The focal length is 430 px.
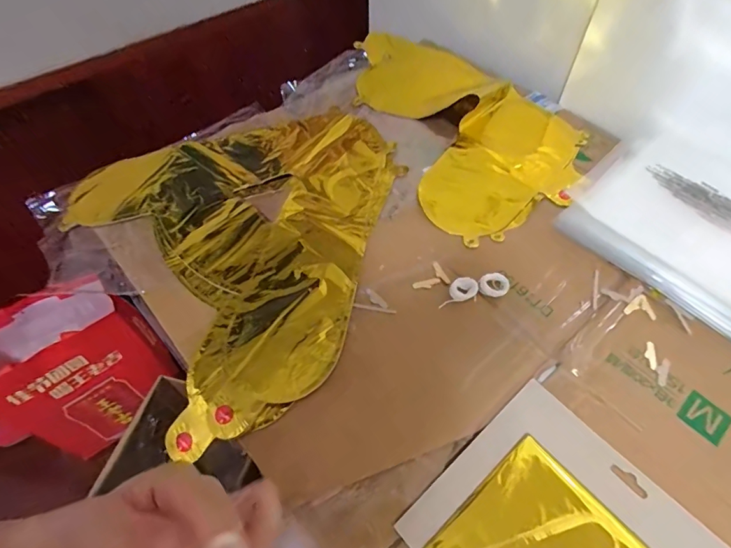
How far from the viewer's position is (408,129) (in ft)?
1.892

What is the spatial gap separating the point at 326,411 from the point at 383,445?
0.054 metres

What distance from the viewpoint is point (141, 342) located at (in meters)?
0.927

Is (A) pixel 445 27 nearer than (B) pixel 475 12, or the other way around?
(B) pixel 475 12

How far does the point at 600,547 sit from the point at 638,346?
0.579 feet

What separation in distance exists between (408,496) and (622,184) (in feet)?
1.328

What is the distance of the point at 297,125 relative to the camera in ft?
1.852

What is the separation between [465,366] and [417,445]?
0.079 m

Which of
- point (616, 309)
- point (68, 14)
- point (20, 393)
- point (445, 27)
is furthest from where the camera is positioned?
point (445, 27)

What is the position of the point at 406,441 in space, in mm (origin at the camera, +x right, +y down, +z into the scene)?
(33, 134, 346)

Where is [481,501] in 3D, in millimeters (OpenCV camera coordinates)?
(84, 165, 313)

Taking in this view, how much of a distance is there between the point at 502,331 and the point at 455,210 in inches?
6.00

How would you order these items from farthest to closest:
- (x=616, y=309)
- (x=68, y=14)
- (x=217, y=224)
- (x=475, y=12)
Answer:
(x=475, y=12), (x=217, y=224), (x=616, y=309), (x=68, y=14)

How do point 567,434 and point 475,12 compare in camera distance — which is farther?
point 475,12

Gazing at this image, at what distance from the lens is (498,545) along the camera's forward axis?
0.295 metres

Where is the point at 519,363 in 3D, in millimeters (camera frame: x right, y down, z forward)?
(135, 79, 379)

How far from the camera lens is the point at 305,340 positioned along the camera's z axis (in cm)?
38.9

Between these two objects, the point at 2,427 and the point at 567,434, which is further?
the point at 2,427

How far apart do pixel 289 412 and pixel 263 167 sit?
0.299 meters

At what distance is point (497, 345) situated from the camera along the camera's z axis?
387 millimetres

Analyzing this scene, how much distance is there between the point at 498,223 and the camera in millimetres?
475

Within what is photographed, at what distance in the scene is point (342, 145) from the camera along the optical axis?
542mm

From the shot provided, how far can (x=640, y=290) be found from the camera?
425mm
